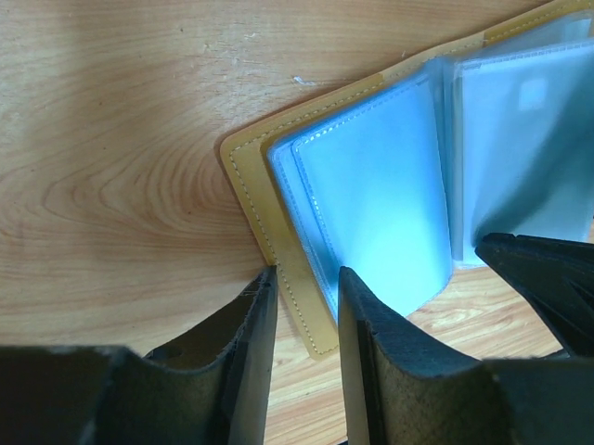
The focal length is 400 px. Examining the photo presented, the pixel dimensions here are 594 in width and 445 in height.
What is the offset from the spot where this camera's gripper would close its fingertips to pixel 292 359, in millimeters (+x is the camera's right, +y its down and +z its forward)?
(-6, 42, 30)

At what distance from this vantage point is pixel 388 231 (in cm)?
15.3

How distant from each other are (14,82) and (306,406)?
0.177 m

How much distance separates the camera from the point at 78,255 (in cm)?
11.9

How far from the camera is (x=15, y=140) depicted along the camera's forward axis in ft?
0.328

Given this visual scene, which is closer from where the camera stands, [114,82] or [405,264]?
[114,82]

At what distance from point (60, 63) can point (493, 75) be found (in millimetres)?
127

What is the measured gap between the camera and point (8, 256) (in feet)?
0.363

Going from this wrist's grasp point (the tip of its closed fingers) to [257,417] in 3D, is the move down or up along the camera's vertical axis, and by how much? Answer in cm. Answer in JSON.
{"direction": "down", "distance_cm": 2.7}

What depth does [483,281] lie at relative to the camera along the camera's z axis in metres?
0.218

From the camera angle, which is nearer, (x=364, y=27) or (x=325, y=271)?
(x=364, y=27)

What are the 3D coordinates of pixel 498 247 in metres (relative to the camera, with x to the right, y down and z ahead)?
(0.080, 0.010, 0.156)

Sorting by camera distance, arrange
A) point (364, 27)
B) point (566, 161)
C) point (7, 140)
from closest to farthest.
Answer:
1. point (7, 140)
2. point (364, 27)
3. point (566, 161)

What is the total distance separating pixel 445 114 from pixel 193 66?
0.287 ft

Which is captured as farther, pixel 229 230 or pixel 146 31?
pixel 229 230

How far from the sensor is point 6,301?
116mm

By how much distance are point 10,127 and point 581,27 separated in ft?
0.662

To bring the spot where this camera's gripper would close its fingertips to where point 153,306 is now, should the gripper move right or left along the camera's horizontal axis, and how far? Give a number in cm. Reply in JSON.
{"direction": "left", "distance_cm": 5.2}

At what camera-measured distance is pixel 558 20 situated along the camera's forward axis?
6.09 inches

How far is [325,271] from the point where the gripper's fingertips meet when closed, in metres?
0.007

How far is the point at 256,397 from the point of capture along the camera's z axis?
89mm

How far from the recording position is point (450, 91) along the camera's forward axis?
0.135 m

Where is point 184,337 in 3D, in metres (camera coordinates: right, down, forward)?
(-0.023, 0.024, 0.082)

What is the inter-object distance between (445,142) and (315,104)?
0.053 metres

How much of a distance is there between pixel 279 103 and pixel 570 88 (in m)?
0.097

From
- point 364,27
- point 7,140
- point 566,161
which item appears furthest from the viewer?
point 566,161

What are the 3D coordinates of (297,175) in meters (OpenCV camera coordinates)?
(0.000, -0.015, 0.129)
